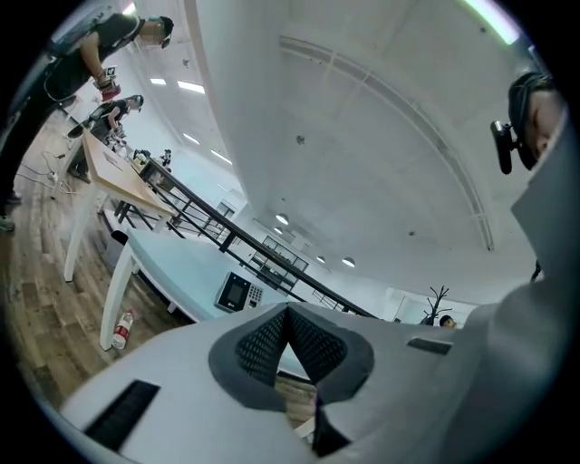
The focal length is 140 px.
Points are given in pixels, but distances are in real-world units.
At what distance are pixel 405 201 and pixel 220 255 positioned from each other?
3.531m

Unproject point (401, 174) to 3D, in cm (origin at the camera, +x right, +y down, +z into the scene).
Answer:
(218.9, -113.5, 212.2)

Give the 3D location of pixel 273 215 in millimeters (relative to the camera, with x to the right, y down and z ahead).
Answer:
(-847, -861, 6825)

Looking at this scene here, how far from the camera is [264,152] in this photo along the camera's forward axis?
3.242 m

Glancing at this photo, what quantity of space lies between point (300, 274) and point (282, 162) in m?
3.479

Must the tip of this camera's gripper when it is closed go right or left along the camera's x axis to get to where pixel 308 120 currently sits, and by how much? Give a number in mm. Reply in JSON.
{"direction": "right", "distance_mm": 376}

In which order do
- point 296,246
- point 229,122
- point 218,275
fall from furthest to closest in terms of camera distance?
point 296,246
point 229,122
point 218,275

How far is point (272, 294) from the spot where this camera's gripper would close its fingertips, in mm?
968

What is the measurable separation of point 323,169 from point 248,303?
11.328 feet

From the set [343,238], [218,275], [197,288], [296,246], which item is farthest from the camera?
[296,246]

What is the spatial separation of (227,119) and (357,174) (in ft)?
9.333

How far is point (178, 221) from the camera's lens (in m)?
2.506

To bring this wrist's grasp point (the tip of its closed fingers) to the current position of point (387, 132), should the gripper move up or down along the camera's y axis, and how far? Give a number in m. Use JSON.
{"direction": "up", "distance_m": 1.762}

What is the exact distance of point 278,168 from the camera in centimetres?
396.9

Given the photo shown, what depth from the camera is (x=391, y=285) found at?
14.978 feet

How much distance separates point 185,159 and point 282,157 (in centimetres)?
473.8

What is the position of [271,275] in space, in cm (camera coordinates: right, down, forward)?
(-102.0, 235.5, 728.3)

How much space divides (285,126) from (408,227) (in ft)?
12.830

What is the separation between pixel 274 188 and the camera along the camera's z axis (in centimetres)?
492.3

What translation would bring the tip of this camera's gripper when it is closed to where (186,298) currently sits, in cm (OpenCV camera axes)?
(-31.4, 14.3, 21.4)

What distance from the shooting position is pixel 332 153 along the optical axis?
2735 millimetres

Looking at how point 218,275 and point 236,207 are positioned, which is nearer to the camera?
point 218,275

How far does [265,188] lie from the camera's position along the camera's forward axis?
4.932m

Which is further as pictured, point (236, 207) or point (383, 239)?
point (236, 207)

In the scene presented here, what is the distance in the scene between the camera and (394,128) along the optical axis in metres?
1.598

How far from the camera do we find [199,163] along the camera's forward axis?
5053mm

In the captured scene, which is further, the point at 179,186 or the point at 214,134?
the point at 214,134
